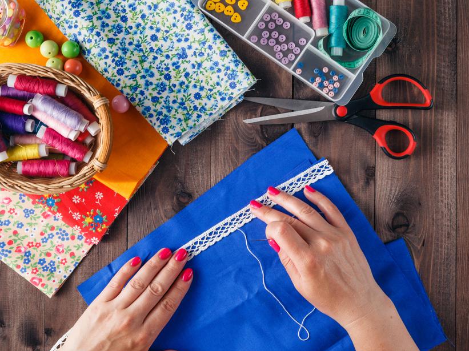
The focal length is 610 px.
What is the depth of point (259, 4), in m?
0.678
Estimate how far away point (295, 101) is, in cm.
68.0
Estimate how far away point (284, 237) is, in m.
0.629
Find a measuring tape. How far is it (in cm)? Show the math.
Location: (357, 37)
Opposite edges: (339, 63), (375, 12)
Apparent size = sqrt((375 - 339)**2 + (63 - 12)**2) = 62 px
Actual size ~ 7.0 cm
Distance = focal length * actual size / apparent size = 610 * 7.0 / 62 = 68.9 cm
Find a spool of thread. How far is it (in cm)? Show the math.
Location: (37, 85)
Opposite edges: (7, 80), (68, 91)
Apparent size = sqrt((68 - 7)**2 + (91 - 80)**2) = 62 px
Actual size ~ 6.5 cm
Distance = focal length * actual size / apparent size = 610 * 6.5 / 62 = 64.0 cm
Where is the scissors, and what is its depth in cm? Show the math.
Location: (351, 113)
Opposite edges: (243, 120), (432, 107)
Apparent size = sqrt((432 - 243)**2 + (120 - 107)**2) = 189 px
Actual size ~ 20.9 cm
Distance = focal length * actual size / apparent size = 610 * 20.9 / 189 = 67.5 cm
